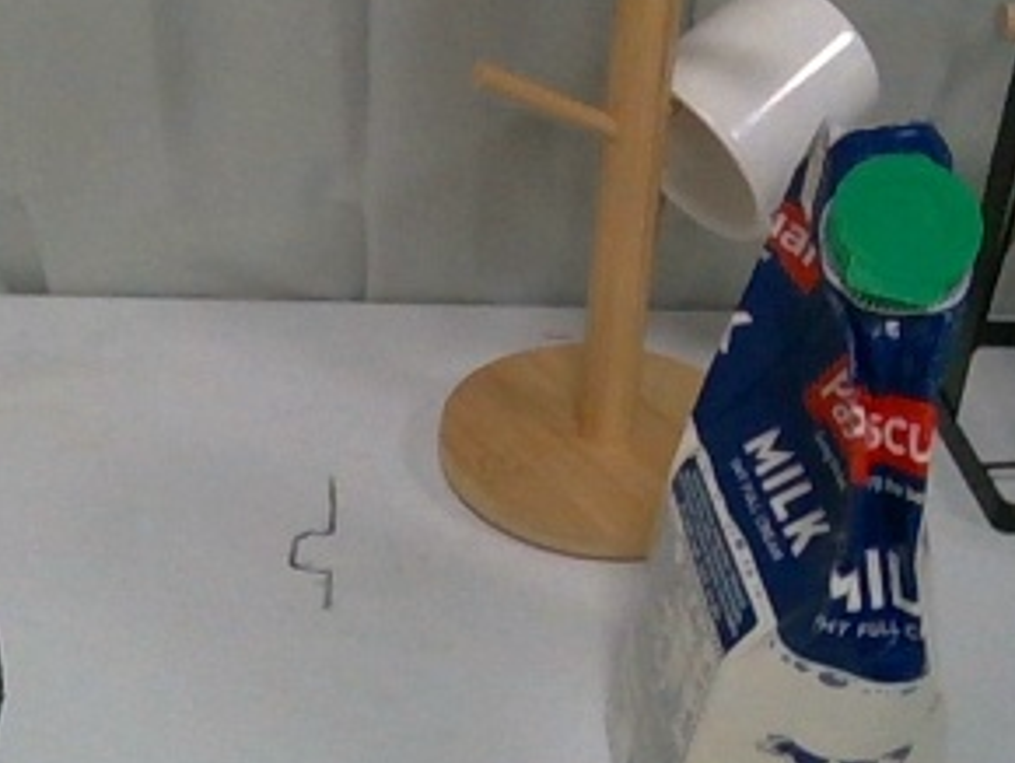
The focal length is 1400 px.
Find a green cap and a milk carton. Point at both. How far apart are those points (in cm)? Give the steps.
Green cap: at (901, 229), depth ≈ 27.8 cm
Milk carton: at (778, 715), depth ≈ 31.8 cm
Offset in the image plane ≈ 10.9 cm
Depth offset = 31.8 - 27.8 = 4.0 cm
Straight-line distance = √(offset in the image plane² + depth offset²) = √(10.9² + 4.0²) = 11.6 cm
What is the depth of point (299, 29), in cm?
54.9
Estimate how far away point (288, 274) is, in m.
0.630
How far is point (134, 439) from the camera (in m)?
0.552
